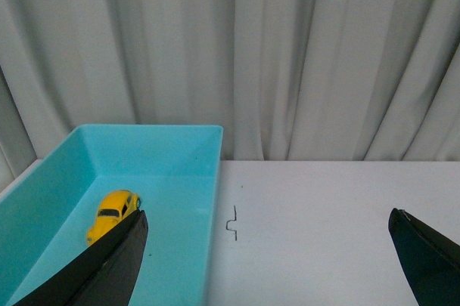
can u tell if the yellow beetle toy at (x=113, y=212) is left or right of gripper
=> Left
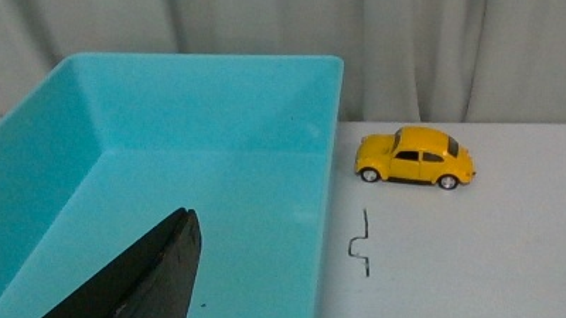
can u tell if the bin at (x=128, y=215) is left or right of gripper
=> Left
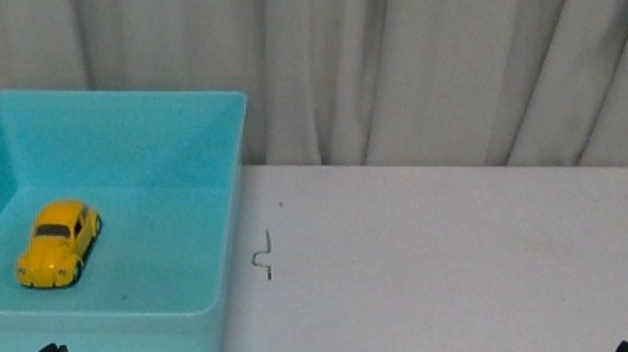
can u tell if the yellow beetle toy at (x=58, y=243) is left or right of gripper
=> Left
